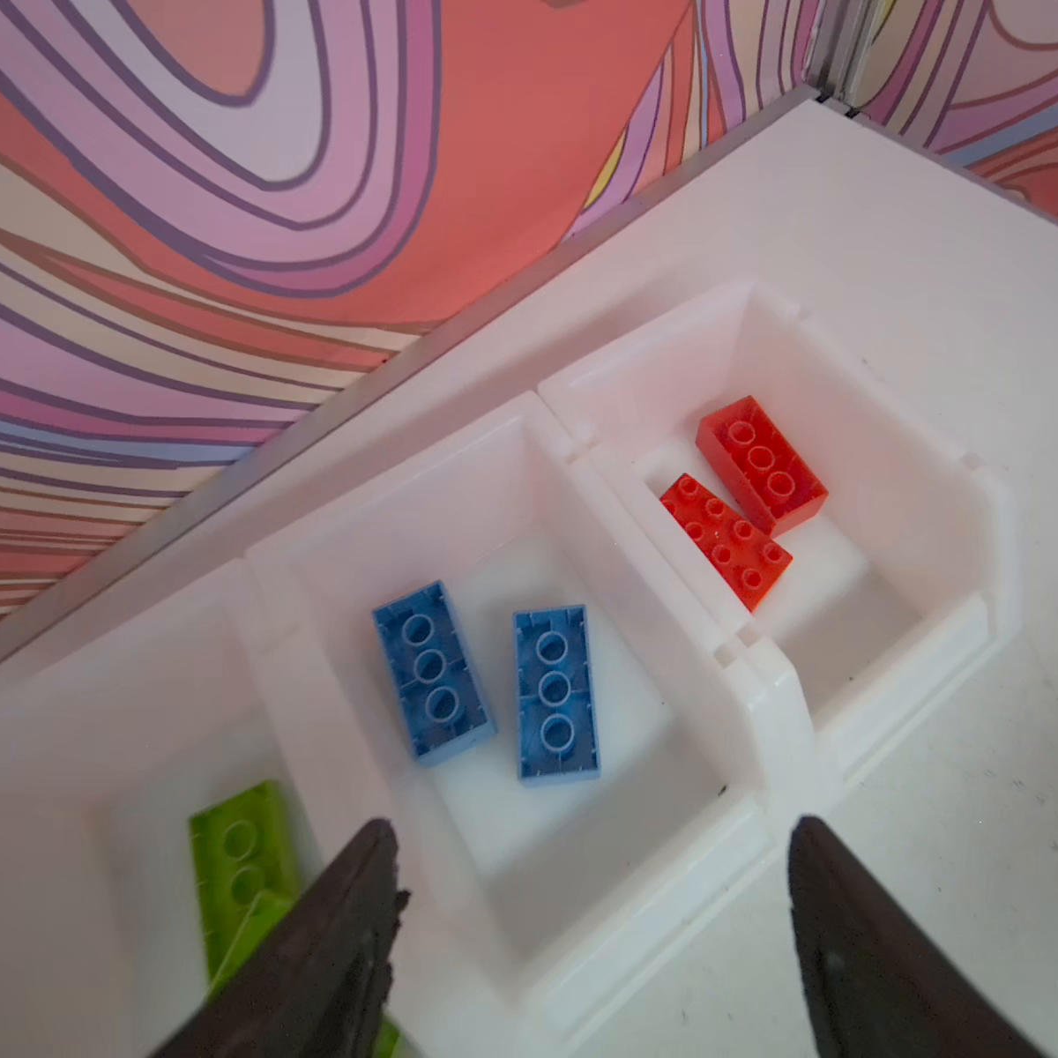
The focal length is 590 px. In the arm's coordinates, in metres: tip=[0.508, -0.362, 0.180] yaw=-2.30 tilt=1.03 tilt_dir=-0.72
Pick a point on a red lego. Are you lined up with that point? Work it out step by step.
Red lego: at (750, 560)
Where the gripper would land if lowered vertically: (594, 892)
Offset right in the picture ~ 0.073 m
Offset up in the picture ~ 0.121 m
Picture right, in the arm's axes = (cos(yaw), sin(yaw)) = (cos(-2.30), sin(-2.30)) = (-0.666, -0.746)
Picture up, in the arm's axes = (-sin(yaw), cos(yaw)) = (0.746, -0.666)
Move = offset right * picture right + offset up * picture up = 0.073 * (-0.666, -0.746) + 0.121 * (0.746, -0.666) = (0.042, -0.135) m
Target = tip + move = (0.508, -0.362) + (0.042, -0.135) = (0.550, -0.497) m
Length of the move = sqrt(0.042**2 + (-0.135)**2) = 0.141 m
Lined up (within 0.02 m)? 0.141 >= 0.02, so no
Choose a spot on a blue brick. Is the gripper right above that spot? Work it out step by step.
Blue brick: at (433, 677)
Where the gripper would land if lowered vertically: (594, 892)
Offset right in the picture ~ -0.065 m
Offset up in the picture ~ 0.072 m
Picture right, in the arm's axes = (cos(yaw), sin(yaw)) = (cos(-2.30), sin(-2.30)) = (-0.666, -0.746)
Picture up, in the arm's axes = (-sin(yaw), cos(yaw)) = (0.746, -0.666)
Move = offset right * picture right + offset up * picture up = -0.065 * (-0.666, -0.746) + 0.072 * (0.746, -0.666) = (0.097, 0.001) m
Target = tip + move = (0.508, -0.362) + (0.097, 0.001) = (0.605, -0.361) m
Length of the move = sqrt(0.097**2 + 0.001**2) = 0.097 m
Lined up (within 0.02 m)? 0.097 >= 0.02, so no
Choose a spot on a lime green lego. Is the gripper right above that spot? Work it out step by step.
Lime green lego: at (239, 835)
Where the gripper would land if lowered vertically: (594, 892)
Offset right in the picture ~ -0.135 m
Offset up in the picture ~ 0.019 m
Picture right, in the arm's axes = (cos(yaw), sin(yaw)) = (cos(-2.30), sin(-2.30)) = (-0.666, -0.746)
Picture up, in the arm's axes = (-sin(yaw), cos(yaw)) = (0.746, -0.666)
Move = offset right * picture right + offset up * picture up = -0.135 * (-0.666, -0.746) + 0.019 * (0.746, -0.666) = (0.104, 0.088) m
Target = tip + move = (0.508, -0.362) + (0.104, 0.088) = (0.612, -0.274) m
Length of the move = sqrt(0.104**2 + 0.088**2) = 0.136 m
Lined up (within 0.02 m)? 0.136 >= 0.02, so no
